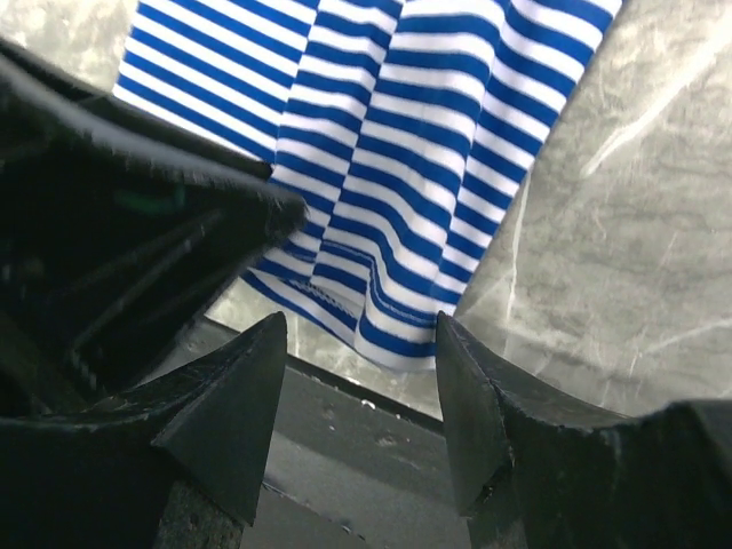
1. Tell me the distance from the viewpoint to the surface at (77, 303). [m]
Approximately 0.097 m.
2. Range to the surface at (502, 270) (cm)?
16.0 cm, roughly.
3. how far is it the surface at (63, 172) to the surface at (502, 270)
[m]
That's roughly 0.130 m.
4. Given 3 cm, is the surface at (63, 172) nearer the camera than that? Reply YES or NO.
NO
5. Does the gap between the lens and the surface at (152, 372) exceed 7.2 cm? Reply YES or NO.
YES
